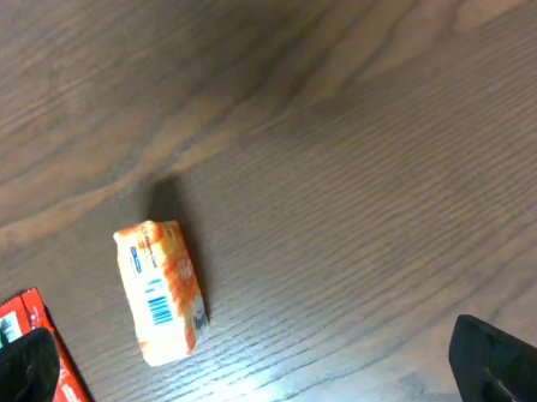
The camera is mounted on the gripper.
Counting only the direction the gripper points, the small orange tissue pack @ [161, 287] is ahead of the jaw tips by 0.097 meters.
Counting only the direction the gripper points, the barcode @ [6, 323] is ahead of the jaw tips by 0.136 meters.
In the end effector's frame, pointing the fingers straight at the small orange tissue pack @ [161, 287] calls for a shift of 0.044 meters to the left and 0.048 meters down.
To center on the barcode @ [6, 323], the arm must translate left.
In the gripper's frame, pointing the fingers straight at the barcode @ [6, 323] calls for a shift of 0.163 meters to the left and 0.106 meters down.
